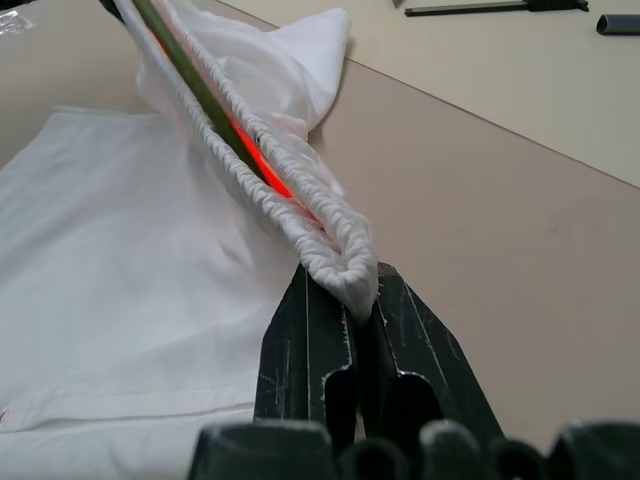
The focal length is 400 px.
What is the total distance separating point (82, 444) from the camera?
15.5 cm

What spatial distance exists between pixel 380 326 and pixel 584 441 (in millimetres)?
30

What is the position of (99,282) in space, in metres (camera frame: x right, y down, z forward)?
(-0.126, 0.026, 0.230)

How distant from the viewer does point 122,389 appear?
17.6cm

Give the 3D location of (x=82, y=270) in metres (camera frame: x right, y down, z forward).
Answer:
(-0.140, 0.019, 0.237)

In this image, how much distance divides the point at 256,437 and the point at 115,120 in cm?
33.2

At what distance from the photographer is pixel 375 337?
64 millimetres

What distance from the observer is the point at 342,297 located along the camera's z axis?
2.59 inches

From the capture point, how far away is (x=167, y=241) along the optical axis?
0.803 feet

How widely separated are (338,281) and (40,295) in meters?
0.233

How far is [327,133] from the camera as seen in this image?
0.299 metres

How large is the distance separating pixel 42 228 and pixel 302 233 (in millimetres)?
255

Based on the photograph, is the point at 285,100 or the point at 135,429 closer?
the point at 135,429

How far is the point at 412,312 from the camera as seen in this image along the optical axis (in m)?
0.066

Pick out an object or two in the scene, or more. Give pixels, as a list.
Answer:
- olive wire (201, 88)

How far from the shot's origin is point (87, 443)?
6.09 inches

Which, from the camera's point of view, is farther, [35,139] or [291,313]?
[35,139]

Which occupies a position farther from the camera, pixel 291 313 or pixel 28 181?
pixel 28 181
